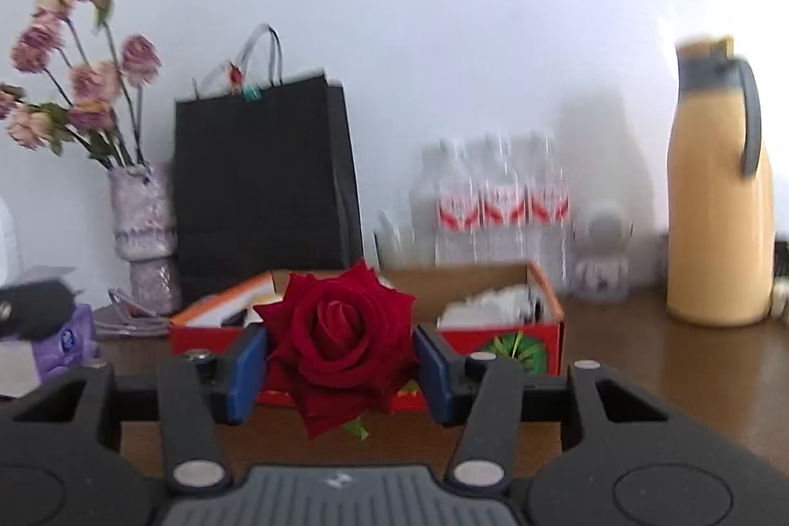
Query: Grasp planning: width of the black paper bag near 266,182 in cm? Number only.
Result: 26.6
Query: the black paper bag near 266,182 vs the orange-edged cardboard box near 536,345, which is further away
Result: black paper bag
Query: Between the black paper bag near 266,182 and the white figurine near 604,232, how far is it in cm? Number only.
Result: 45.6
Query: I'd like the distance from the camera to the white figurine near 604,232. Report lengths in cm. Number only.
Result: 56.0
